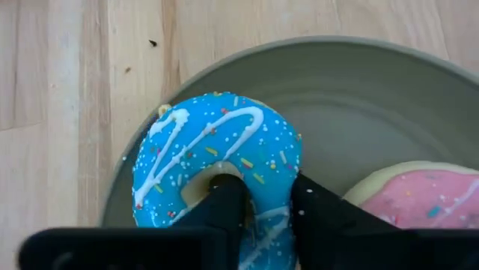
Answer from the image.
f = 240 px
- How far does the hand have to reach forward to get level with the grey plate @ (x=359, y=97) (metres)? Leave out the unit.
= 0.017
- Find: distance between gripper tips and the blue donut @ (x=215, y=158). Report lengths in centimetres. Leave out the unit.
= 3.2
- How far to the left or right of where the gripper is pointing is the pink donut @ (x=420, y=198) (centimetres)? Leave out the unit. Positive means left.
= -5.4
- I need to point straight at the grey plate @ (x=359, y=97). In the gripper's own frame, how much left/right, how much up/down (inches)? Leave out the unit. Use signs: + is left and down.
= [-1.8, -1.3]
